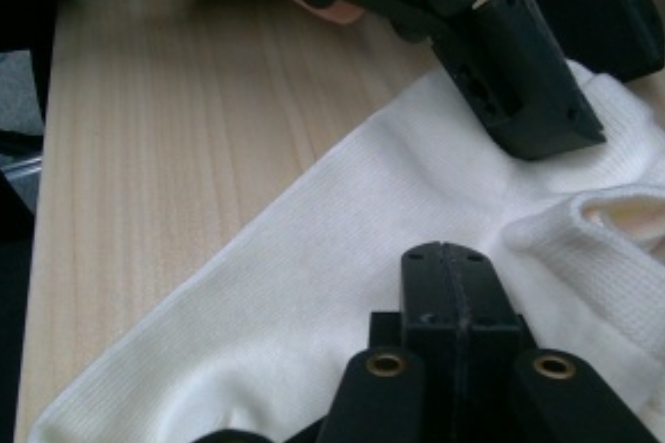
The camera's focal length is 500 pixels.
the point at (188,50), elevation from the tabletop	0mm
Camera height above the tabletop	108mm
